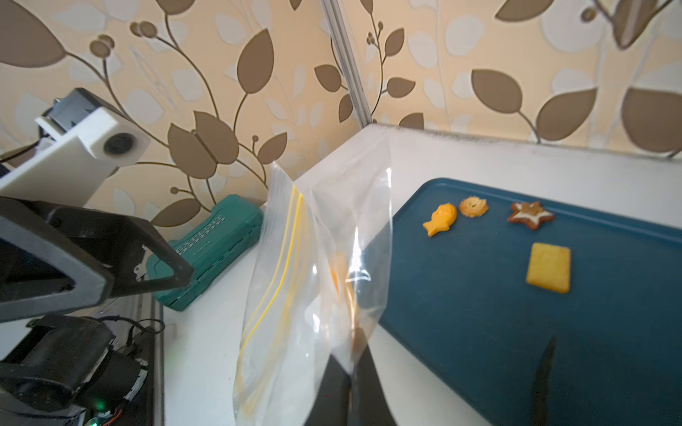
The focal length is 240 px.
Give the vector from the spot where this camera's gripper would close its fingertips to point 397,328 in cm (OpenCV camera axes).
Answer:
(6.3, 8.5, 19.6)

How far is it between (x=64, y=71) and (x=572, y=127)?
90.4cm

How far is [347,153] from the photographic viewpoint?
0.700m

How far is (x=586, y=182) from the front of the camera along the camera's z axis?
341mm

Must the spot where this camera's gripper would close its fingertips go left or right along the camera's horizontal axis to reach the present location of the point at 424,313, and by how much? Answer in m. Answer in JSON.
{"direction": "right", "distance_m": 0.095}

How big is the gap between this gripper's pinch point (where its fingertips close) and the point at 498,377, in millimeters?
217

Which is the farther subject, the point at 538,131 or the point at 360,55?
the point at 360,55

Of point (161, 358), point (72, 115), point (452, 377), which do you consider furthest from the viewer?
point (161, 358)

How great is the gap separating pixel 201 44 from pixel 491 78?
2.018 feet

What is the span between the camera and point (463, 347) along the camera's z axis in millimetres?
253

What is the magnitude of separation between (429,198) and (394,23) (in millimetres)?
385

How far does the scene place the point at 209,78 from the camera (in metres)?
0.563

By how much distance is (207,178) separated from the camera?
2.044ft

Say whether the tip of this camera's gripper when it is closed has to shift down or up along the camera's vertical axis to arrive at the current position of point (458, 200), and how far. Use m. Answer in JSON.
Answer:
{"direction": "up", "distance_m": 0.064}

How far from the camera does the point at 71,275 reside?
0.462 feet

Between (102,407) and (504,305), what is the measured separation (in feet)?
1.776

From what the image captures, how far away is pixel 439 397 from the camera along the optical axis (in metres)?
0.235

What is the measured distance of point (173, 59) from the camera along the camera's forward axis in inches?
20.39

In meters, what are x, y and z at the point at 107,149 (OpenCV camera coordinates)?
(-0.176, -0.041, 0.176)

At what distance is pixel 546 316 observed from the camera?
244 millimetres

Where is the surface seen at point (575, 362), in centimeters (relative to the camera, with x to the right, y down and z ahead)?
(20.5, 12.8, 21.3)

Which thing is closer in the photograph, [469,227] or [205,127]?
[469,227]

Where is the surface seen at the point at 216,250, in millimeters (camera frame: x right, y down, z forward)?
(-267, 79, 494)

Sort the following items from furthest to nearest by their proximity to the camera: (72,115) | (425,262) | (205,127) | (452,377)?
(205,127) → (425,262) → (452,377) → (72,115)

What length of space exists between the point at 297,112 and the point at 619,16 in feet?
2.105

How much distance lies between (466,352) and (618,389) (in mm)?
110

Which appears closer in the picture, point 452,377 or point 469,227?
point 452,377
